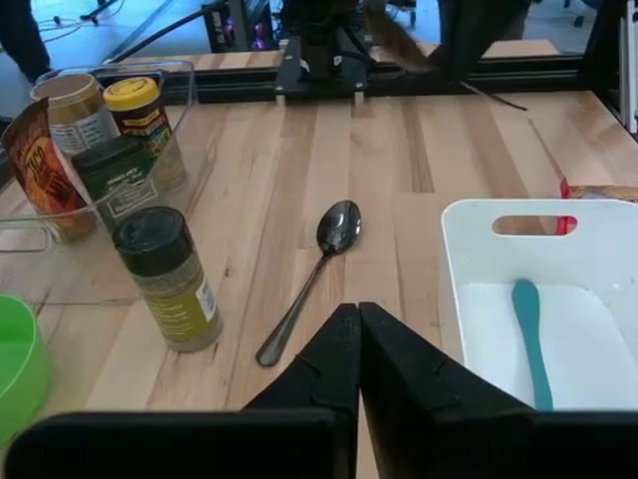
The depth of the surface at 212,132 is 56.2cm.
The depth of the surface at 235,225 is 42.1cm.
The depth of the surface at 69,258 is 34.6cm.
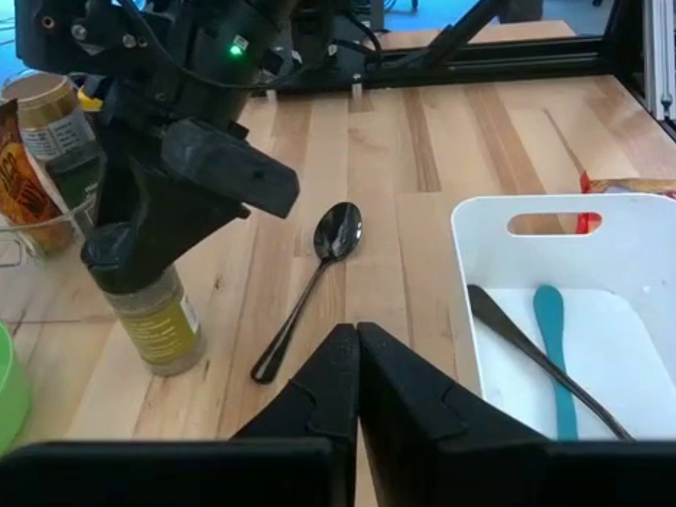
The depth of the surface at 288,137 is 52.9cm.
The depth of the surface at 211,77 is 21.3cm.
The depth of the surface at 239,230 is 41.7cm.
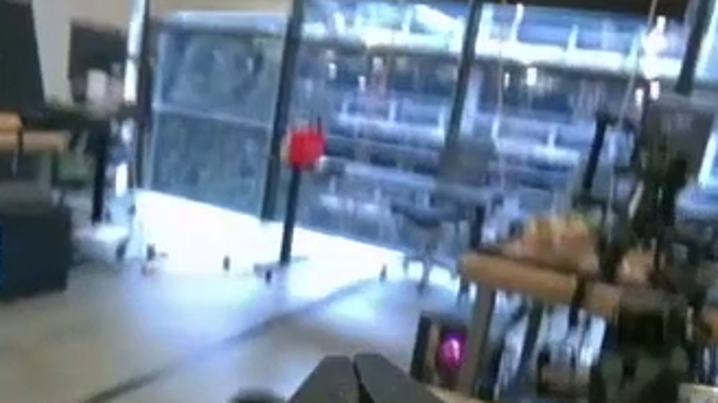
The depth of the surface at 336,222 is 556.2cm.
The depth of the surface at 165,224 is 565.9cm.
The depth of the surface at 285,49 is 561.4cm.
